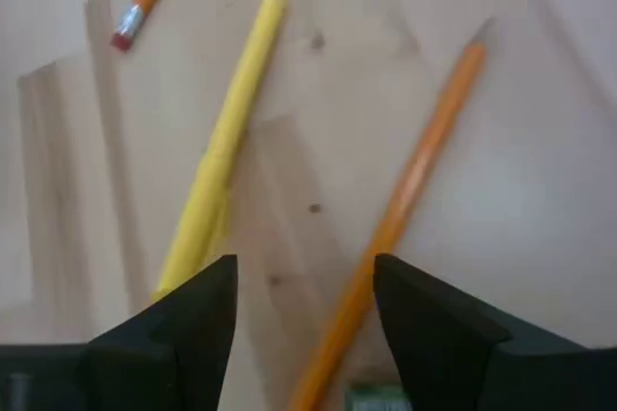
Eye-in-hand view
**Question:** alignment move for the orange pencil near (408,211) (centimetres)? Answer in JSON. Use signs: + is right and down.
**Answer:** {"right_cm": 3.4, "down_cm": -1.1}

**Question:** So if I just push forward from here, do I pass within 2 cm of the yellow pencil near (219,161)? Answer in JSON.
**Answer:** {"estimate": false}

**Question:** The yellow pencil near (219,161): still ahead of the fingertips after they advance 10 cm in the direction they face? Answer in JSON.
**Answer:** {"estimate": false}

**Question:** 4.4 cm forward along the gripper axis — would that still leave it short of the orange pencil near (408,211)? Answer in JSON.
**Answer:** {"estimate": false}

